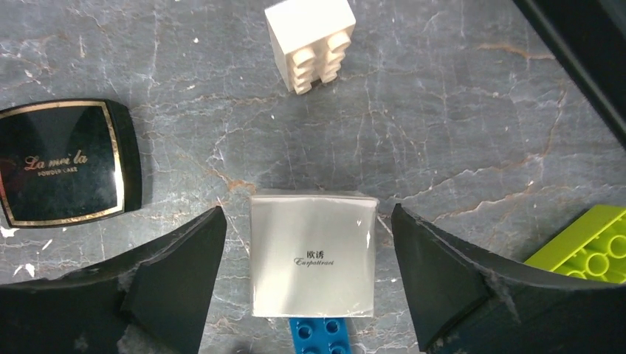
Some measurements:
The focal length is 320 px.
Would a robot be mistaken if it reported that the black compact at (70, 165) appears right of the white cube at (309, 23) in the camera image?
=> yes
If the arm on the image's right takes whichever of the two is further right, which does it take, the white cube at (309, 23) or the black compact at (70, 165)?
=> the white cube
